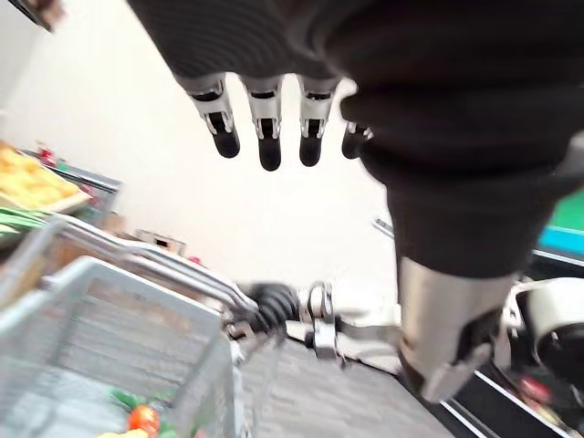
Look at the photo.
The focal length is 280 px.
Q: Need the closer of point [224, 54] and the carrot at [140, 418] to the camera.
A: point [224, 54]
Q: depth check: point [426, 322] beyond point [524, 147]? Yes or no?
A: yes
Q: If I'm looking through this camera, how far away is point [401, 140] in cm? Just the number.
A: 7.5
